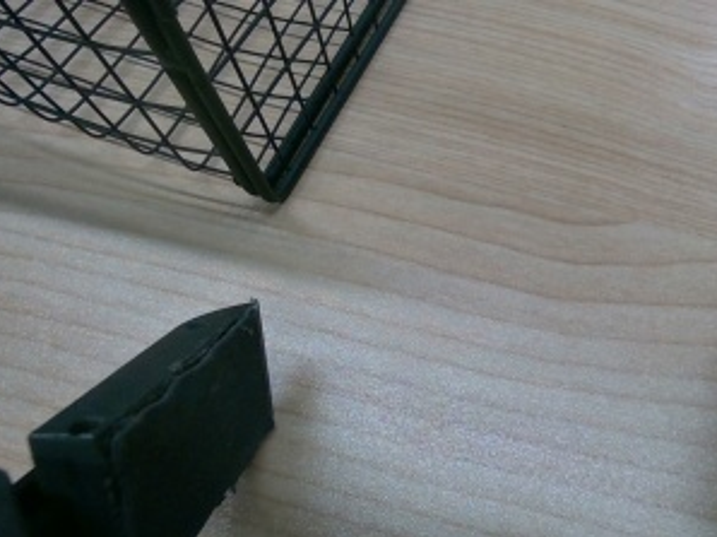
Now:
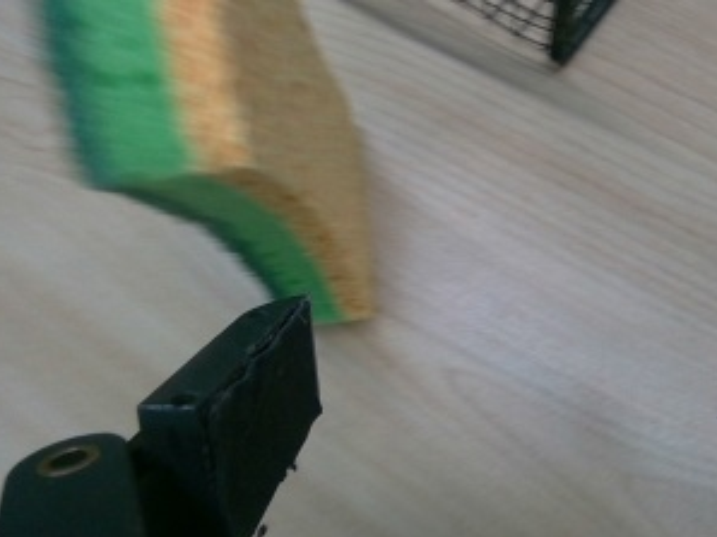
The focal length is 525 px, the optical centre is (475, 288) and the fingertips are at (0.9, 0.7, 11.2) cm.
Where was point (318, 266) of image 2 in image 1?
out of view
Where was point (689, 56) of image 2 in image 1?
[477, 142]
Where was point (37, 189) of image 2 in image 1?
out of view
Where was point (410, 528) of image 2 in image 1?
out of view
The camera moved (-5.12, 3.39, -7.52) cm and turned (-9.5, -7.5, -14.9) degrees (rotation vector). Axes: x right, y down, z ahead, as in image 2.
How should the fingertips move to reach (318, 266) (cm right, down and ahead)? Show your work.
Match in image 1: out of view, so can't triangulate
Depth by eye ≈ 12.0 cm
Right of the camera = (x − centre x) × depth / focal length = (318 − 475) × 12.0 / 525 = -3.6 cm
Down from the camera = (y − centre y) × depth / focal length = (266 − 288) × 12.0 / 525 = -0.5 cm
From the fingertips = (right, down, depth) − fingertips = (-3.6, -0.5, 12.0) − (0.9, 0.7, 11.2) = (-4.5, -1.2, 0.8) cm
If I closed now, would that point be between the fingertips? maybe
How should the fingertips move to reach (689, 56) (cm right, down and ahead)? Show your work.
Match in image 1: (477, 142)
Lens distortion: small
Without the rotation = (477, 142) rotated by (9.5, 7.5, 14.9) degrees = (600, 56)
Parallax in x = 600 − 689 = -89 px
Pixels from centre = 600 − 475 = 125 px
Depth = (focal length × move right − pixels from centre × move ahead) / parallax = (525 × (-5.12) − 125 × (-7.52)) / (-89) = (-2688 − (-940)) / (-89) = -1748 / (-89) = 19.6 cm
Right of the camera = (x − centre x) × depth / focal length = (689 − 475) × 19.6 / 525 = 8.0 cm
Down from the camera = (y − centre y) × depth / focal length = (56 − 288) × 19.6 / 525 = -8.7 cm
From the fingertips = (right, down, depth) − fingertips = (8.0, -8.7, 19.6) − (0.9, 0.7, 11.2) = (7.1, -9.4, 8.4) cm
If I closed now, would that point be between the fingertips? no
